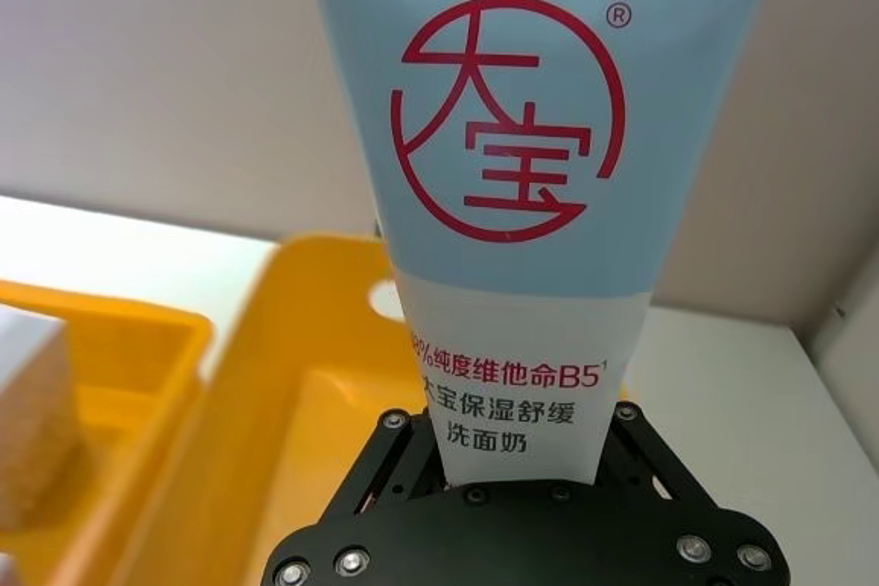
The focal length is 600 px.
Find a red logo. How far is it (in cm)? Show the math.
Position in the image: (525, 189)
Endpoints: (391, 118), (624, 118)
Span in the image = 624 − 391 = 233 px
True span ≈ 3.3 cm
Distance from the camera = focal length × true span / span in the image = 600 × 3.3 / 233 = 8.5 cm
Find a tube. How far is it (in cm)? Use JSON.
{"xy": [536, 72], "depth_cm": 8.1}
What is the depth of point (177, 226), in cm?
50.4
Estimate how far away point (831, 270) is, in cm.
48.2
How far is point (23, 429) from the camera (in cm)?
27.2
